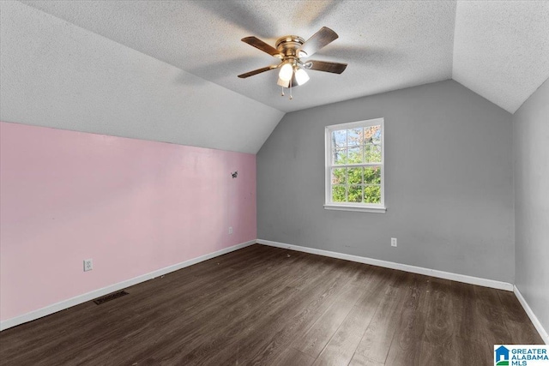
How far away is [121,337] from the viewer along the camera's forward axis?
6.66 ft

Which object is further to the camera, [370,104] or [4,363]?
[370,104]

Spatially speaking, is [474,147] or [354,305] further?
[474,147]

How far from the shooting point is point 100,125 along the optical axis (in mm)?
2771

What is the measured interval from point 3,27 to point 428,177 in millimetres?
4337

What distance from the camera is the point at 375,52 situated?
7.89 ft

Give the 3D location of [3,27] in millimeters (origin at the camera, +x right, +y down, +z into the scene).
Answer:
(-1916, -1096, 1735)

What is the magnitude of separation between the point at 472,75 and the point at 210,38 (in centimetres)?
263

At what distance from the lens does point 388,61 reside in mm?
2578

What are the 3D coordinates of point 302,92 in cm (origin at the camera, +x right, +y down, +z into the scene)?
(39, -129, 348)

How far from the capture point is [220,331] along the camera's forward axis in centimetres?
210

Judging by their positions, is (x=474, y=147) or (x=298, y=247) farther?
(x=298, y=247)

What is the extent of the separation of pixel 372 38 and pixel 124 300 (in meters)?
3.60

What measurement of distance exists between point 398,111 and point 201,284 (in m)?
3.50

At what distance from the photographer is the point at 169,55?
7.96 feet

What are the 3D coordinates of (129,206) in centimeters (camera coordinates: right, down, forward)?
(-182, 29, 310)

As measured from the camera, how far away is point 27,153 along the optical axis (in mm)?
2314

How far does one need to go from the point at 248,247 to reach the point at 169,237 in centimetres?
163

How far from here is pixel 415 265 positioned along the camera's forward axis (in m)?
3.31

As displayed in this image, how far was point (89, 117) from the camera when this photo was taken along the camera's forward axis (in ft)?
8.63

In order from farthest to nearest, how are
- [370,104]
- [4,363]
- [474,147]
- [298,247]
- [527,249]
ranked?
[298,247] > [370,104] > [474,147] > [527,249] > [4,363]

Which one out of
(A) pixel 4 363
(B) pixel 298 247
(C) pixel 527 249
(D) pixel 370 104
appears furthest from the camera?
(B) pixel 298 247

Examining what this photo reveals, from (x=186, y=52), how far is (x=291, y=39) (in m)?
1.04
